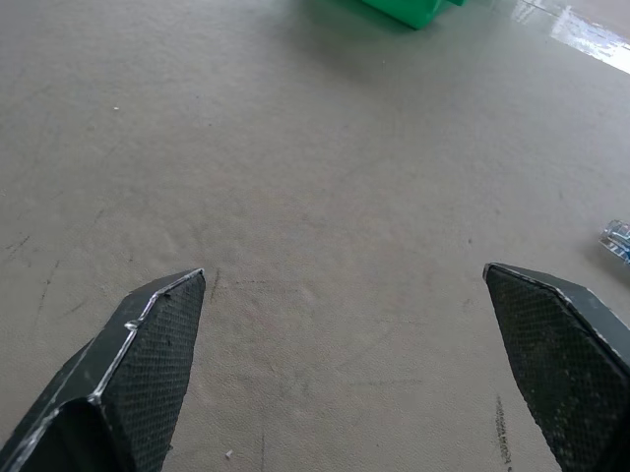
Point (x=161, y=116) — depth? 6.9 inches.
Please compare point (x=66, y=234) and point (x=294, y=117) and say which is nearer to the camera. Point (x=66, y=234).
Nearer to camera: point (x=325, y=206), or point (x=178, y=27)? Point (x=325, y=206).
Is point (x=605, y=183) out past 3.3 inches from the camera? Yes.
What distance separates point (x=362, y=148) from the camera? 7.1 inches.
